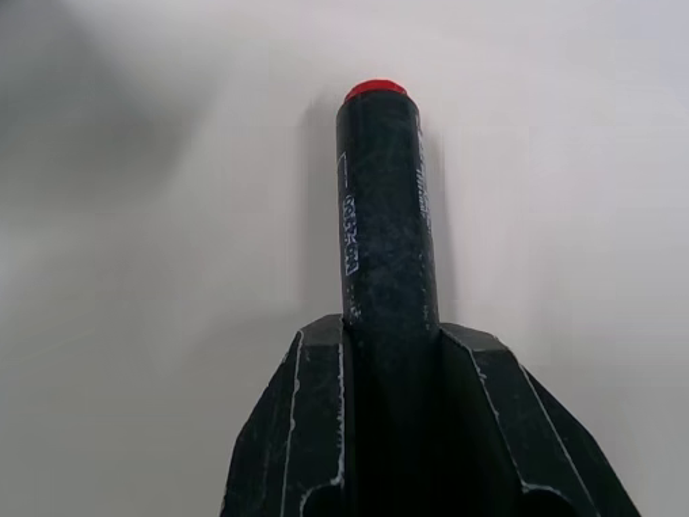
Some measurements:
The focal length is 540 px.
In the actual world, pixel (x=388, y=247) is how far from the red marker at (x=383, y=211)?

0.3 in.

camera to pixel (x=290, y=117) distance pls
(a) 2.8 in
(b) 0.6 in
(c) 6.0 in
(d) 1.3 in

c

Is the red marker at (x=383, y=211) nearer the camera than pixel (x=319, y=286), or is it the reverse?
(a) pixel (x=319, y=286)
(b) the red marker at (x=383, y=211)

b

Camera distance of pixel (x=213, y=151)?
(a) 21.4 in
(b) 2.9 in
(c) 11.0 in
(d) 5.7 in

d

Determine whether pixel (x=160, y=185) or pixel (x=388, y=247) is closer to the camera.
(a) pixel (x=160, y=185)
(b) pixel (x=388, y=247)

b

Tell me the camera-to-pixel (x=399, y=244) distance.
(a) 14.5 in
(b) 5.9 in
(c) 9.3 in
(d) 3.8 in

d

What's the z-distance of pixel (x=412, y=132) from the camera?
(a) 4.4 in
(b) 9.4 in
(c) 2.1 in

a

